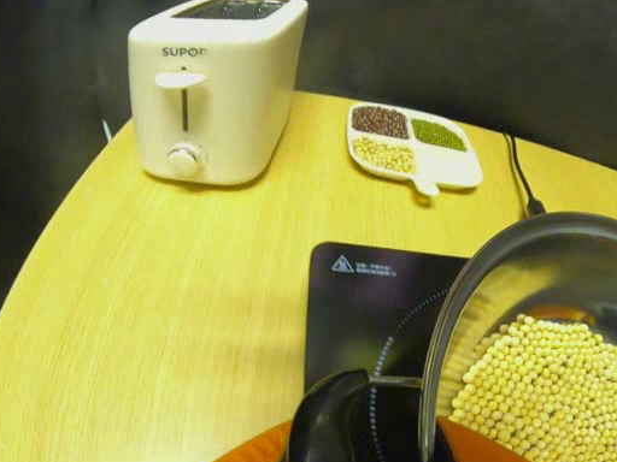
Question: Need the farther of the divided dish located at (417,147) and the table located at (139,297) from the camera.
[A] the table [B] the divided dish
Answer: B

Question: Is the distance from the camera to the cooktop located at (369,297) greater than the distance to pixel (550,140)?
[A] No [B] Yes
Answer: A

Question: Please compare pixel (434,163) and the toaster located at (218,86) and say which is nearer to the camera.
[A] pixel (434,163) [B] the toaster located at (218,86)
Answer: B

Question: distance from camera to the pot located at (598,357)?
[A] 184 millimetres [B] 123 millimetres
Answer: A

